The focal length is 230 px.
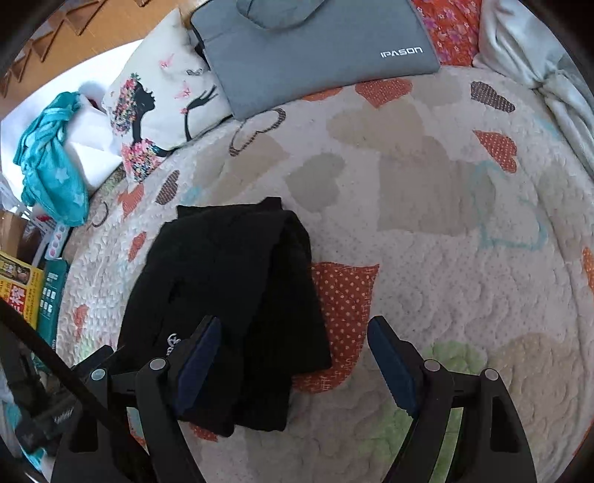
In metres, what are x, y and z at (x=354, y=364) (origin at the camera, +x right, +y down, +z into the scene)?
(0.038, 0.068, 0.129)

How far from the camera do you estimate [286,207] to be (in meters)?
0.210

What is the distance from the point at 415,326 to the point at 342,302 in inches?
2.08

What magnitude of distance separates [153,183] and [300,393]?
1.641 feet

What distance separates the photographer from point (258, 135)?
30.9cm

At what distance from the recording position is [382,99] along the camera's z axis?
0.234 metres

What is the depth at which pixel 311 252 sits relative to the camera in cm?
17.9

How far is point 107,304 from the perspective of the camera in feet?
1.046

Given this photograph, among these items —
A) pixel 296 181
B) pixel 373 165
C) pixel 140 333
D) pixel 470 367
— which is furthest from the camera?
pixel 296 181

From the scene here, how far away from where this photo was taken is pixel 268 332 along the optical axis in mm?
137

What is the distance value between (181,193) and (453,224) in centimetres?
38.5

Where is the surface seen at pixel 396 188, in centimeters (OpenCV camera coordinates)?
(8.7, -5.8, 17.5)

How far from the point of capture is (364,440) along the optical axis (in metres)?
0.101

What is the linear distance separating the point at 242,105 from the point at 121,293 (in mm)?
394

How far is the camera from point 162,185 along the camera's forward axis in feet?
1.300

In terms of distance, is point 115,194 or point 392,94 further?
point 115,194

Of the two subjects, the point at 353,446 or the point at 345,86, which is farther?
the point at 345,86
